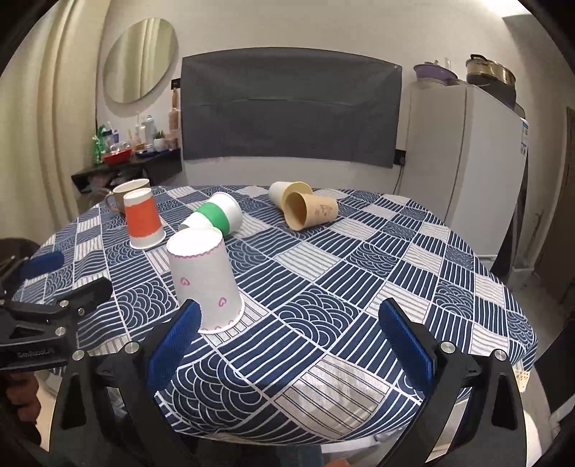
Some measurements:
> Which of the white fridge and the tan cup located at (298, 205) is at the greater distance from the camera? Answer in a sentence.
Between the white fridge and the tan cup located at (298, 205), the more distant from the lens is the white fridge.
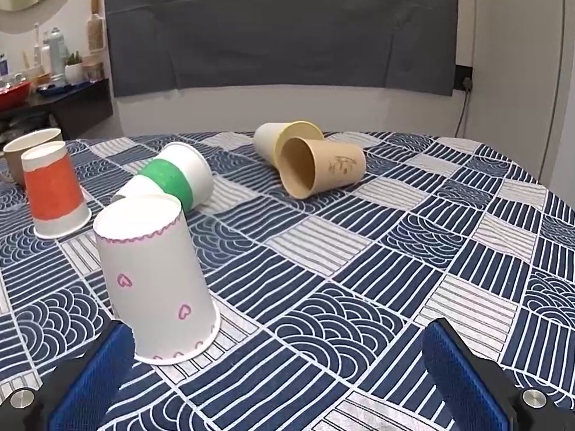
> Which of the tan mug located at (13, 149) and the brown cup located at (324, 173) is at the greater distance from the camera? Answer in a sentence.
Between the tan mug located at (13, 149) and the brown cup located at (324, 173), the more distant from the lens is the tan mug.
